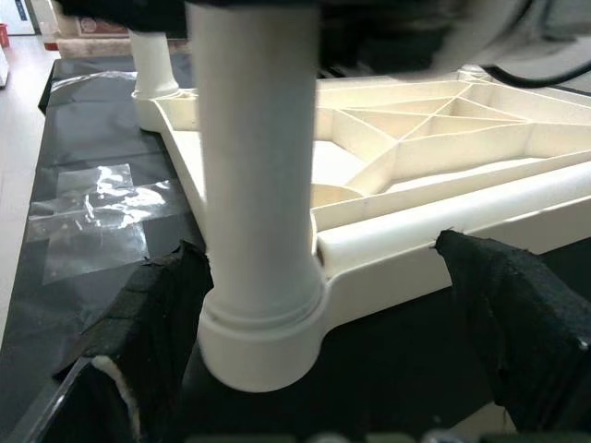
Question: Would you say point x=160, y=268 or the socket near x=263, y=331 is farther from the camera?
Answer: socket near x=263, y=331

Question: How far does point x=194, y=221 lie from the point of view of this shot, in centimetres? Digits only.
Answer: 25.2

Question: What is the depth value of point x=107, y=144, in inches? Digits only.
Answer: 14.1

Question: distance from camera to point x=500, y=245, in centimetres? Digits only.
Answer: 8.5

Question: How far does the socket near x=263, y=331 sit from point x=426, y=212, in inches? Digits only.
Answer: 3.3

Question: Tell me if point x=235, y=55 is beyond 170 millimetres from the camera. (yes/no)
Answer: No.

